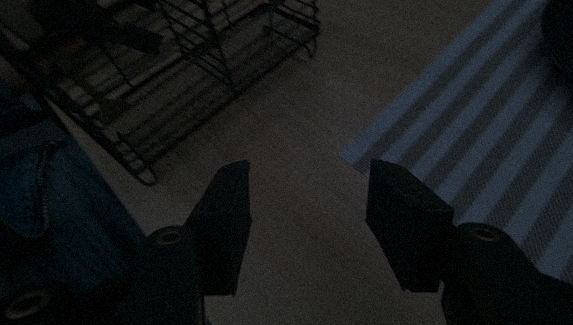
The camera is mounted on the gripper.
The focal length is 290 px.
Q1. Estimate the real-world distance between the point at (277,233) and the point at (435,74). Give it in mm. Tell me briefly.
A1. Somewhere around 200 mm.

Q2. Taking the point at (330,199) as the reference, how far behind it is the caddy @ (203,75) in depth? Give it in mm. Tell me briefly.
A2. It's 84 mm farther away.

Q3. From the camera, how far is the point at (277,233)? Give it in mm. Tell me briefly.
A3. Approximately 204 mm.

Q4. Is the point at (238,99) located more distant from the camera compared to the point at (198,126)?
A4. yes

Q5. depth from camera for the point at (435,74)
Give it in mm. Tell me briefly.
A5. It's 263 mm away.

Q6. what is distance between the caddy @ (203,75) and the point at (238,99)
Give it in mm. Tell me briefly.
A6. About 53 mm, straight-line.

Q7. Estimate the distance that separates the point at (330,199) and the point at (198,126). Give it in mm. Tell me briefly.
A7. 117 mm

